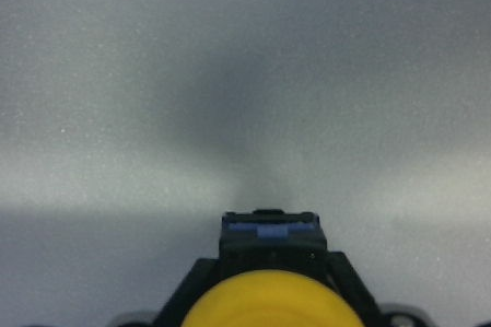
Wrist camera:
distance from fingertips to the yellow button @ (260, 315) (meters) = 0.057
